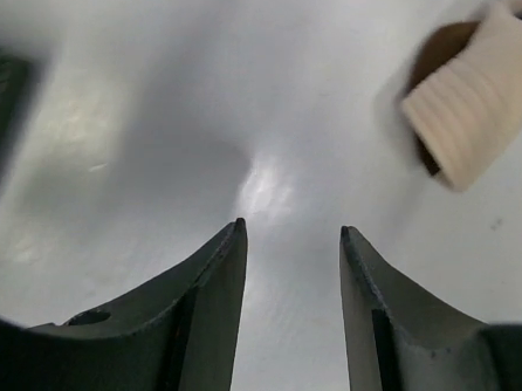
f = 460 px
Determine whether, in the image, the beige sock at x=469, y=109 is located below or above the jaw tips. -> above
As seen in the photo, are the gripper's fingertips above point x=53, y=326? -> yes
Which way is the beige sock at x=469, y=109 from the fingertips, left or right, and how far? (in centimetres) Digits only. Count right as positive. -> +7.4
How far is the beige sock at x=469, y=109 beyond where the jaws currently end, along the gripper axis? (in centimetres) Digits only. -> 6.9
